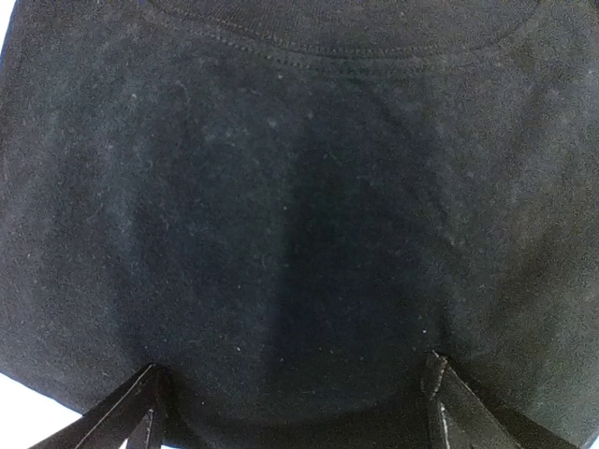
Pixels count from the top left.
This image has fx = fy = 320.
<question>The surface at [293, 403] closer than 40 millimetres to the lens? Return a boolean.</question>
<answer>False</answer>
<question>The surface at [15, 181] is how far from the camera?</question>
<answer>That's 10.2 centimetres.</answer>
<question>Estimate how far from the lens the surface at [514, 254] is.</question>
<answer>Its depth is about 9.3 centimetres.</answer>
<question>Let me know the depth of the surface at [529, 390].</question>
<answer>That's 9.2 centimetres.</answer>
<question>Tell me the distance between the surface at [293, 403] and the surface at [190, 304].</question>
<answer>roughly 4.7 centimetres</answer>
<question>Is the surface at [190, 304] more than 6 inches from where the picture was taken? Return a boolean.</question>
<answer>False</answer>
